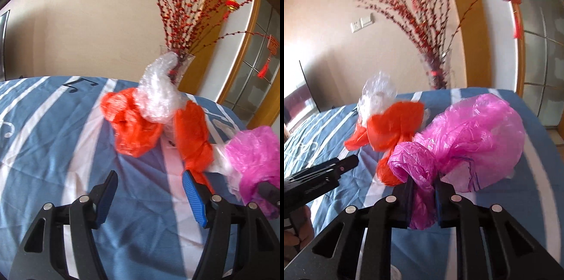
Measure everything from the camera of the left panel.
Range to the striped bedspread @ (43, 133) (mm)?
The camera is 180 mm from the striped bedspread @ (43, 133).
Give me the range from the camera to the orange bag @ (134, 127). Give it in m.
Somewhere near 0.160 m.
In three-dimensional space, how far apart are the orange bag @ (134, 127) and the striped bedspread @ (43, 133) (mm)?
approx 157 mm
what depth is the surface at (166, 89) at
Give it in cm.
About 16.1 cm from the camera.
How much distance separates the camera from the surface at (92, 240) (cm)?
Looks like 4.6 cm.
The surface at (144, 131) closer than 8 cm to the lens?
no
